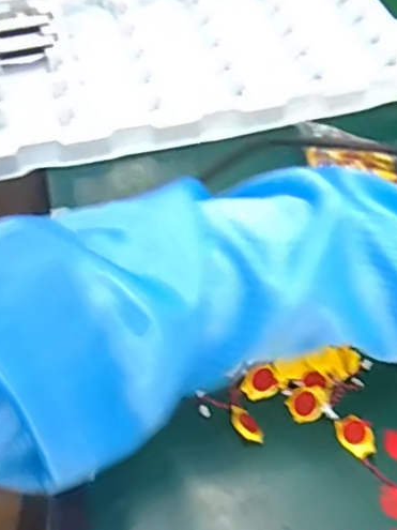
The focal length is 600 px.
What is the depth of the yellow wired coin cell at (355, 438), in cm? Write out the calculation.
Opposite edges: (345, 416), (366, 459)
Physical size ≈ 2.9 cm
Size in pixels = √((366 - 345)² + (459 - 416)²) = 48 px
Distance from the camera = focal length · physical size / size in pixels = 600 · 2.9 / 48 = 36.2 cm
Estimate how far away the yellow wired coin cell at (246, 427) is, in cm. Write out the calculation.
Opposite edges: (230, 406), (262, 443)
Physical size ≈ 3.0 cm
Size in pixels = √((262 - 230)² + (443 - 406)²) = 49 px
Distance from the camera = focal length · physical size / size in pixels = 600 · 3.0 / 49 = 36.7 cm
